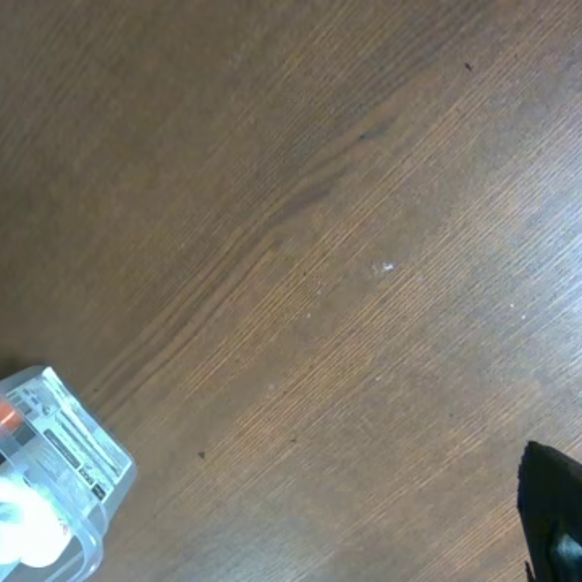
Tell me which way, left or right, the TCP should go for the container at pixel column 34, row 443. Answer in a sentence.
For alignment with the container at pixel column 34, row 443, the direction of travel is left.
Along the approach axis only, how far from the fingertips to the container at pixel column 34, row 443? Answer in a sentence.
The approach-axis offset between the TCP and the container at pixel column 34, row 443 is 18.1 cm.
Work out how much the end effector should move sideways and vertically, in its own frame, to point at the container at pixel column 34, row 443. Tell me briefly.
Move the gripper 11.9 cm left and 14.9 cm down.
